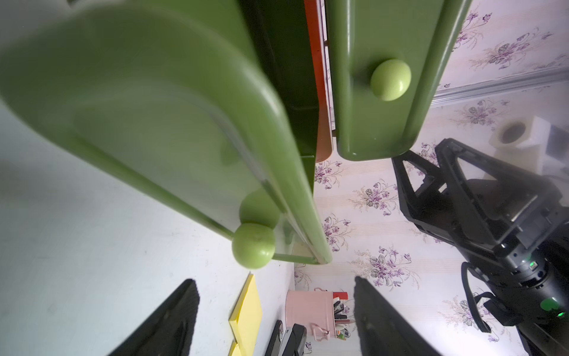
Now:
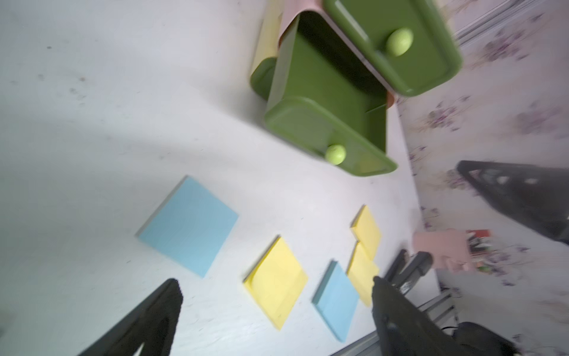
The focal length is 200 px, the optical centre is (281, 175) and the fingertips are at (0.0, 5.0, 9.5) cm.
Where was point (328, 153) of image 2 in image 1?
[246, 244]
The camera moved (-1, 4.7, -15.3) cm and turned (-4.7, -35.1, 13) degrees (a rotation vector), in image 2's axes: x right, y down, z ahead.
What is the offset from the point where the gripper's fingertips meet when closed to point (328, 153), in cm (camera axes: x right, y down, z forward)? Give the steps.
In image 1: (246, 244)
Lens distortion: small
With the camera's turn undone = (246, 244) rotated by (4.7, 35.1, -13) degrees = (390, 224)
Disparity in y = 224 - 153 = 71 px
Pixels from centre = 224 - 175 = 49 px
Depth = (focal length * move down - pixels from centre * move ahead) / disparity = (200 * 4.7 - 49 * (-15.3)) / 71 = (940 - (-749.7)) / 71 = 1689.7 / 71 = 23.8 cm
Right of the camera = (x - centre x) * depth / focal length = (328 - 281) * 23.8 / 200 = 5.6 cm
Down from the camera = (y - centre y) * depth / focal length = (153 - 175) * 23.8 / 200 = -2.6 cm
Offset = (right, down, depth) - fingertips = (5.6, -2.6, 23.8) - (0.0, 5.0, 9.5) = (5.6, -7.6, 14.3) cm
Between the fingers? no
